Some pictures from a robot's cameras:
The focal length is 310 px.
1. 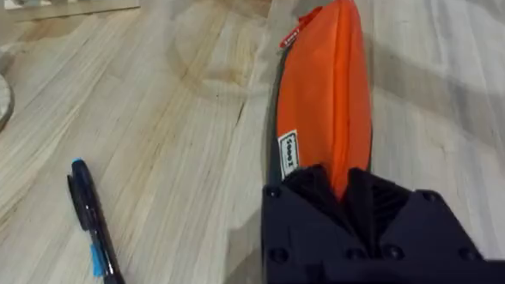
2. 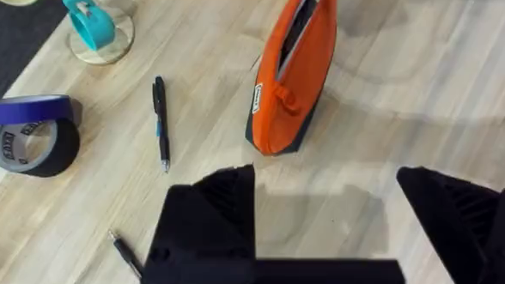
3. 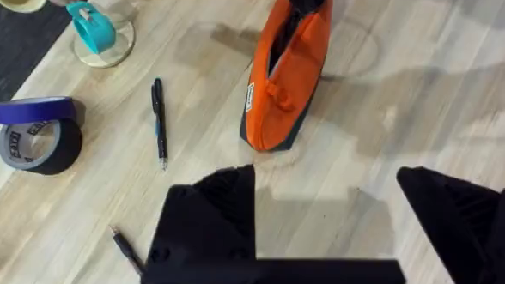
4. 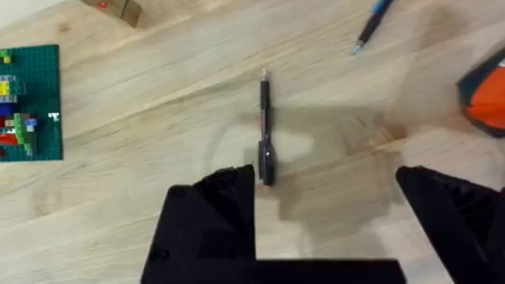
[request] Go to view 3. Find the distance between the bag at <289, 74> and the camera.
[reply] About 37.7 cm.
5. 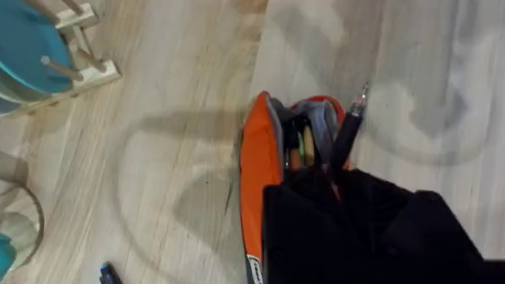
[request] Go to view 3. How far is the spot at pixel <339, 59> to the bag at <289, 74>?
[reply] About 13.2 cm.
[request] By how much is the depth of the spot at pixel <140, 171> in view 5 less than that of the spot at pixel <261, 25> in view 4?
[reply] 5.3 cm.
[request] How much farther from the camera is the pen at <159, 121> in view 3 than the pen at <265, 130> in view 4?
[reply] 8.5 cm.
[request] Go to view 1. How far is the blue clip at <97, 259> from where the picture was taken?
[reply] About 21.1 cm.
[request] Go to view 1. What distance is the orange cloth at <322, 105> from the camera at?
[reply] About 21.3 cm.
